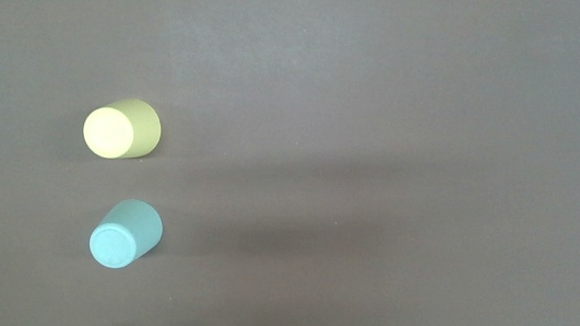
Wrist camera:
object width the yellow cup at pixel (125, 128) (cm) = 6.4
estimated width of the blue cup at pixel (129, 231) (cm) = 6.5
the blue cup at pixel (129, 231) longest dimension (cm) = 9.9
